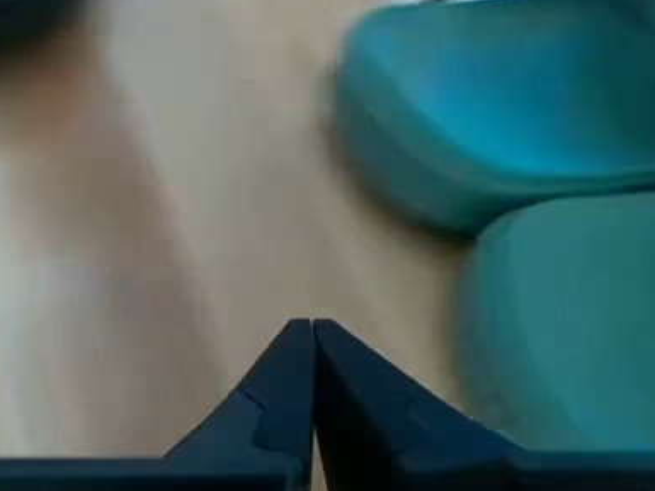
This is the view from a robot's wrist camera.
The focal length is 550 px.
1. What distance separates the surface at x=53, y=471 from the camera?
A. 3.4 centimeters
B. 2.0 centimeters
A.
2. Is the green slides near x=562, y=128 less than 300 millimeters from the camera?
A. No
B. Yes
B.
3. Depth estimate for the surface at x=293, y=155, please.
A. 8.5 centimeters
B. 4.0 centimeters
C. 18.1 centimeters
C.
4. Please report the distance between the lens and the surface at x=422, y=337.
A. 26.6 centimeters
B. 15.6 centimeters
B.
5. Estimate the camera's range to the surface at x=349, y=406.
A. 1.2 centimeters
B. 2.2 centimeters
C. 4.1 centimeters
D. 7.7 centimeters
D.
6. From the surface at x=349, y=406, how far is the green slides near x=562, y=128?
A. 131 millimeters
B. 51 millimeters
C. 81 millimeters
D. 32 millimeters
A.
